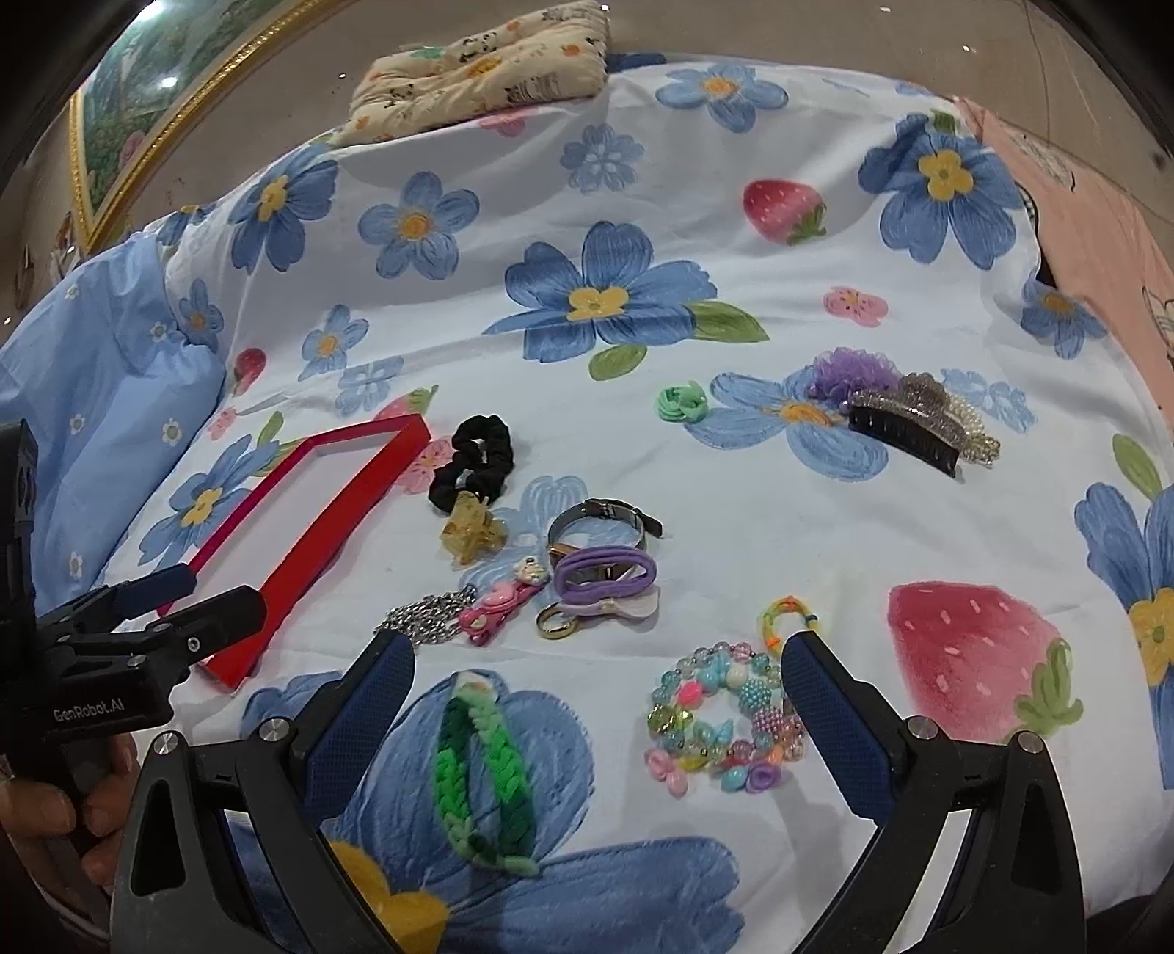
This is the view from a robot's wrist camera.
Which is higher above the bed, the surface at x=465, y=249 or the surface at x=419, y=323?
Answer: the surface at x=465, y=249
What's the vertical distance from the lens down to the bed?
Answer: 175 millimeters
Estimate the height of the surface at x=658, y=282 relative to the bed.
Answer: 43 millimeters
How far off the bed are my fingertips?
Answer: 66 millimeters
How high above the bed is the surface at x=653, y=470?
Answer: 0 millimeters
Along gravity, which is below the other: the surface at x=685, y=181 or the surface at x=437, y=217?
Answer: the surface at x=685, y=181
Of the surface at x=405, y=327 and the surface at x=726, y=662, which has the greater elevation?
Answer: the surface at x=405, y=327
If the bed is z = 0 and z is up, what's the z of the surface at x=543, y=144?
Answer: 261 millimeters
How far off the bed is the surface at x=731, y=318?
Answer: 16 millimeters
